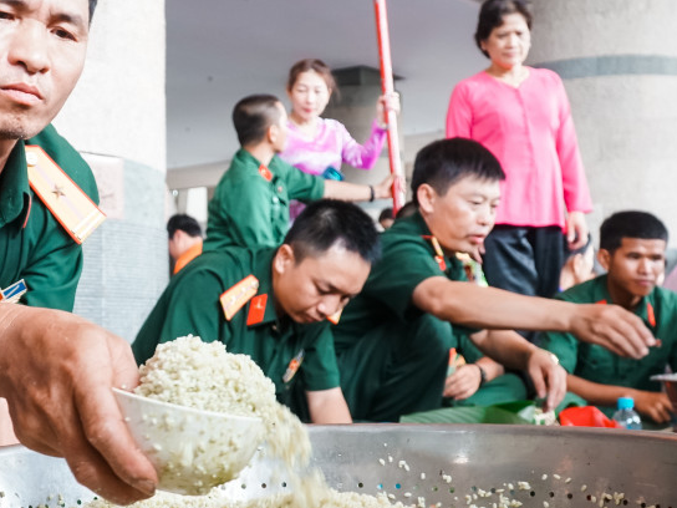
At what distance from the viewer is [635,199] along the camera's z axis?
4784mm

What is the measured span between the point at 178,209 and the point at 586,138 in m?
16.8

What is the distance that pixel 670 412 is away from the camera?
316 centimetres

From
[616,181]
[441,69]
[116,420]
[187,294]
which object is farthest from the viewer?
[441,69]

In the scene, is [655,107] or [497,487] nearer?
[497,487]

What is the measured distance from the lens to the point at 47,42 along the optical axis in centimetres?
116

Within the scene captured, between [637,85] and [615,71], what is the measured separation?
0.14m

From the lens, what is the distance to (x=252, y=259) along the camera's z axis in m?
2.37

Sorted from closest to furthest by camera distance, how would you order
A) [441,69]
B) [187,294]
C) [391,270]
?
[187,294] → [391,270] → [441,69]

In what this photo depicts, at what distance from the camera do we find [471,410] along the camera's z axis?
223cm

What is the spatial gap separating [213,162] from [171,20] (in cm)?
929

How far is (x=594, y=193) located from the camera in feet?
15.7

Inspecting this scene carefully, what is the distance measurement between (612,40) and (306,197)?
2021 millimetres

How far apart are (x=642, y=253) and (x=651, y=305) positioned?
0.24m

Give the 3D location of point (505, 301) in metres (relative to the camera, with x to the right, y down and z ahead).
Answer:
(0.39, 0.11, 2.18)

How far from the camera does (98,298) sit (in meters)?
2.59

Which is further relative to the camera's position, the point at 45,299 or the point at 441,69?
the point at 441,69

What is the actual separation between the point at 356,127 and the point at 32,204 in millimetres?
8207

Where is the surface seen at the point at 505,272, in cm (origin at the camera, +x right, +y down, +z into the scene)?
(63, 7, 348)

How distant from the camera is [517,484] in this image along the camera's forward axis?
1.05 meters

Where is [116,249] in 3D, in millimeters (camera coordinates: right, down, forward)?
(-664, -13, 2653)

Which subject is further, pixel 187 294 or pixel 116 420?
pixel 187 294

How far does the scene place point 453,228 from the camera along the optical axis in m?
2.87
